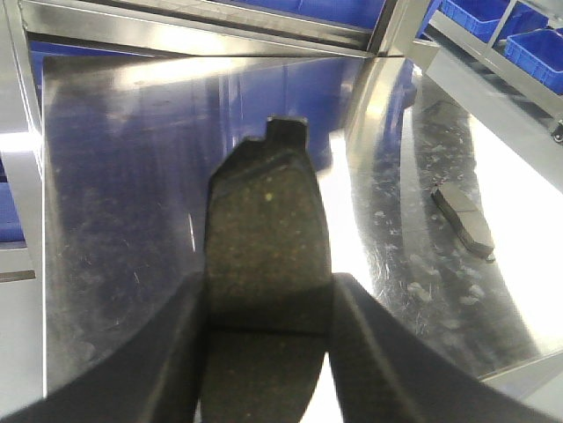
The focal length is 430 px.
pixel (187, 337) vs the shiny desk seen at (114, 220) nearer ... pixel (187, 337)
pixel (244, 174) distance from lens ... 105 millimetres
